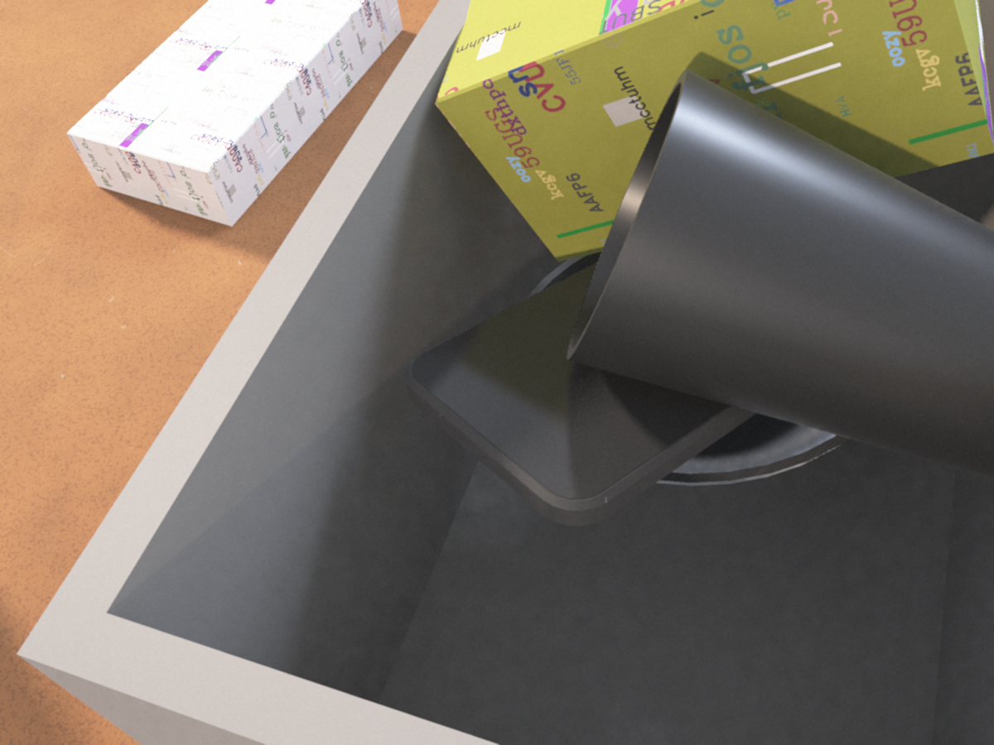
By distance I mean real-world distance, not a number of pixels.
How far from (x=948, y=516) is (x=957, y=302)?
18.1 centimetres

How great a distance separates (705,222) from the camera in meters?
0.19

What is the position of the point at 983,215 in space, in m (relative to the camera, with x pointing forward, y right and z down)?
(0.375, 0.191, -0.062)

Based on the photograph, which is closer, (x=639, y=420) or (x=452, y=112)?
(x=639, y=420)

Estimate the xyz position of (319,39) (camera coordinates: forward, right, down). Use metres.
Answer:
(0.518, -0.096, -0.180)

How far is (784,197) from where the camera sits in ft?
0.63

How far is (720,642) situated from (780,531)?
5.0cm

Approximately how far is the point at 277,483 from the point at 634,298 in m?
0.10

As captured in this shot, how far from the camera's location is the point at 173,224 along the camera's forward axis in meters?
0.50

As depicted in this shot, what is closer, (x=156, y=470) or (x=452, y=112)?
(x=156, y=470)

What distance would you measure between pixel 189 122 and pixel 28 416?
0.547 ft

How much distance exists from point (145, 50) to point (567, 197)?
16.67 inches

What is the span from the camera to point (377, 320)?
26.5 centimetres

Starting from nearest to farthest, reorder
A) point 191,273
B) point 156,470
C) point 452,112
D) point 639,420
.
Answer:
point 156,470
point 639,420
point 452,112
point 191,273

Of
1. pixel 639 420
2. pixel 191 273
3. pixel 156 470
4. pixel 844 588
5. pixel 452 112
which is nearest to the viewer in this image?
pixel 156 470

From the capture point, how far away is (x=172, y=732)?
0.612 ft

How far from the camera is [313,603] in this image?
0.26 metres

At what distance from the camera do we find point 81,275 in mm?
481

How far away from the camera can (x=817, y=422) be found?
0.22m

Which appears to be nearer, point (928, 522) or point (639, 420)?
point (639, 420)

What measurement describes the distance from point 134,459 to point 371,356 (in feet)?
0.63

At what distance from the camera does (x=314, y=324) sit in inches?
9.08

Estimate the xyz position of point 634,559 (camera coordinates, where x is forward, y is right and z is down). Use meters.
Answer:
(0.352, 0.050, 0.069)
